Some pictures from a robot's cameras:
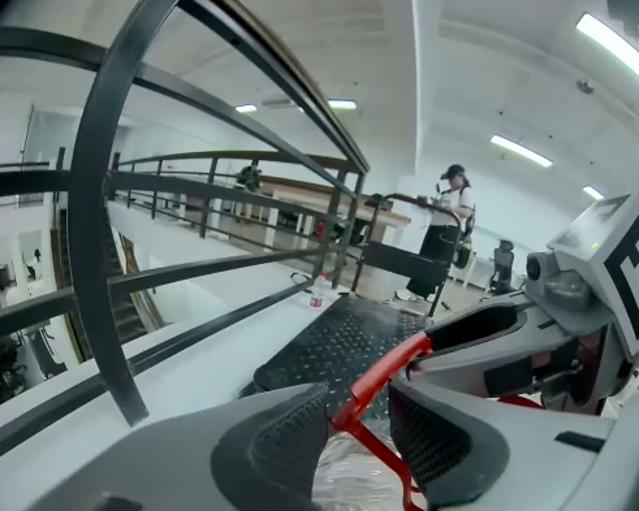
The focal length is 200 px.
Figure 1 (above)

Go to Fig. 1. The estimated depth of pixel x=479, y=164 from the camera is 3.63 m.
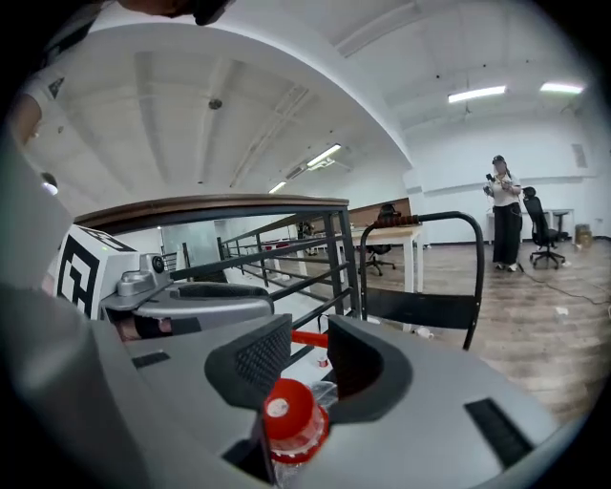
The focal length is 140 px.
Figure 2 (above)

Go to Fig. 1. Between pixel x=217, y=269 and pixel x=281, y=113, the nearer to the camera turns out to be pixel x=217, y=269.
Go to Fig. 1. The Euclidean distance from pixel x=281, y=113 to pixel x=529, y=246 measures 7.75 m.
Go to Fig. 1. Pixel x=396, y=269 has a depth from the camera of 1.05 m.
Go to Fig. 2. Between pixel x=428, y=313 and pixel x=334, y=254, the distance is 0.68 m.
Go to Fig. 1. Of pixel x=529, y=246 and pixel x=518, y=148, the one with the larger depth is pixel x=529, y=246.
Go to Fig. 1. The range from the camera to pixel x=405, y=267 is 1.03 m.
